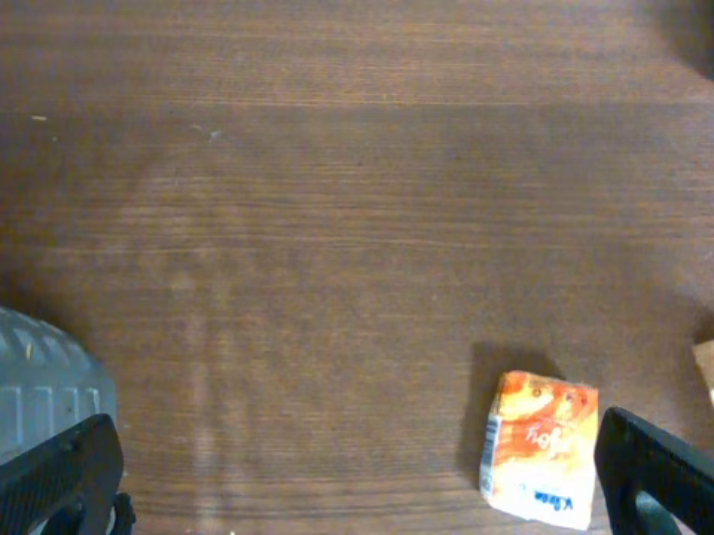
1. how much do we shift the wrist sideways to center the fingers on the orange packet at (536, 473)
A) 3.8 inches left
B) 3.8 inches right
B)
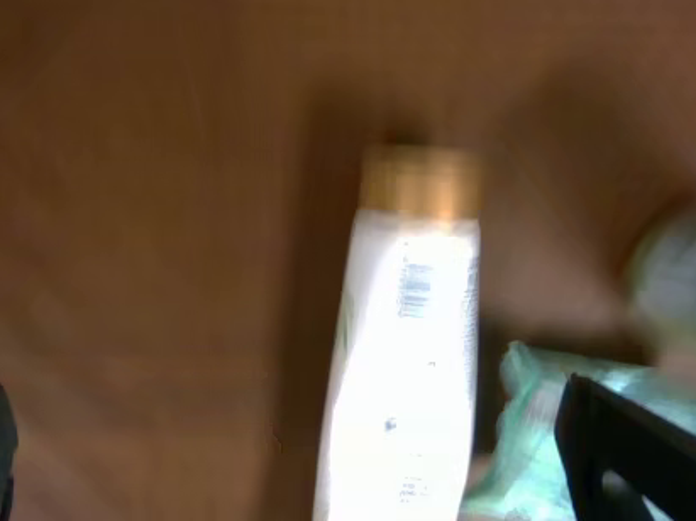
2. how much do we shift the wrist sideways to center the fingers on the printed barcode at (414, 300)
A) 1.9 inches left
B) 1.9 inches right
B)
